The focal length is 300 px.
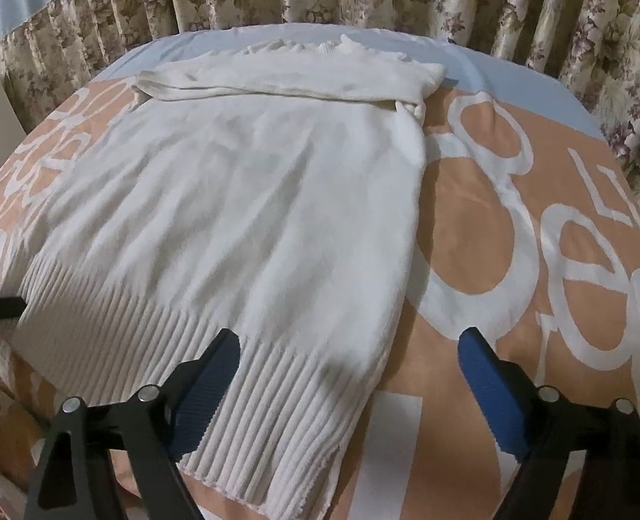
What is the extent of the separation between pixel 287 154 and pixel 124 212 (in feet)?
0.472

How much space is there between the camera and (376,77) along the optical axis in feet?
0.974

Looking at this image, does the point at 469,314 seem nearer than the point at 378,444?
No

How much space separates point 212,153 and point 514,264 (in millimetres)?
252

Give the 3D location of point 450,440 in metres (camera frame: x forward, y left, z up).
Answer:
(0.123, -0.063, -0.092)

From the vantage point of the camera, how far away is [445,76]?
320 mm

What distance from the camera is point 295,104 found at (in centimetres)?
28.4

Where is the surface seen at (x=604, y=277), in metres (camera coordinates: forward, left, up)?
(0.164, -0.226, -0.017)

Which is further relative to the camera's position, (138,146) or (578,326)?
(138,146)

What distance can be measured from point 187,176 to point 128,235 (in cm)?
6.8

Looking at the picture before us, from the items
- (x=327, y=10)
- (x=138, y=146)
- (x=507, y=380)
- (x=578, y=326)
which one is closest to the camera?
(x=507, y=380)

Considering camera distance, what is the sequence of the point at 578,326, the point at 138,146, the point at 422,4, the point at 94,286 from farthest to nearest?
1. the point at 422,4
2. the point at 138,146
3. the point at 94,286
4. the point at 578,326

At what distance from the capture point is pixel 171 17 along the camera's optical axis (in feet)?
2.142

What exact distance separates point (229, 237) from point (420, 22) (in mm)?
774

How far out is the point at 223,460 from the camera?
0.395 feet

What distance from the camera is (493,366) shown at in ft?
0.253

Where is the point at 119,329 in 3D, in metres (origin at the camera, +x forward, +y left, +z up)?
(0.160, 0.128, -0.044)

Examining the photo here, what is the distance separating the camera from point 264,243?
0.188 meters

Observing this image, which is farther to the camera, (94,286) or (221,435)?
(94,286)

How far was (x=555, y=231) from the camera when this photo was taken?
0.619 feet

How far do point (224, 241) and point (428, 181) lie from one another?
6.20 inches

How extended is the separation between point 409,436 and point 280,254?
0.411 feet

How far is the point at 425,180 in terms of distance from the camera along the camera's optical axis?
0.223 m
